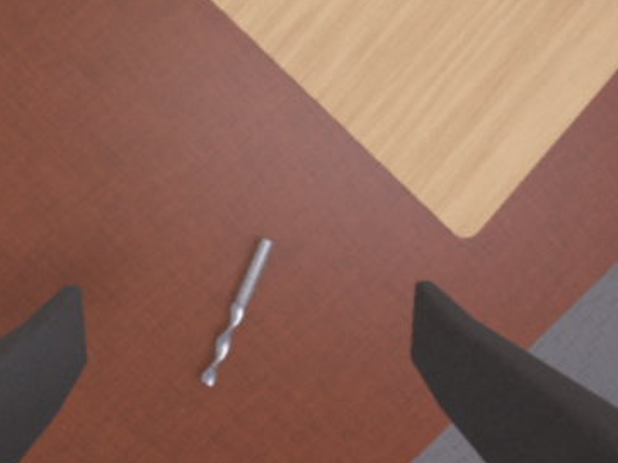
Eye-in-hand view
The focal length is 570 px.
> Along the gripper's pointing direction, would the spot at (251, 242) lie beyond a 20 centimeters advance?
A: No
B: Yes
A: No
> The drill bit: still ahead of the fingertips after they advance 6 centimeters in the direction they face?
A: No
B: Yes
B: Yes
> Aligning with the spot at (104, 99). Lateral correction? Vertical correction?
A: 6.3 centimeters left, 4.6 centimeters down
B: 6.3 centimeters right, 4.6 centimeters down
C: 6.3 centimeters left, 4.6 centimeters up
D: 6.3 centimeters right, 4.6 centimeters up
C: 6.3 centimeters left, 4.6 centimeters up
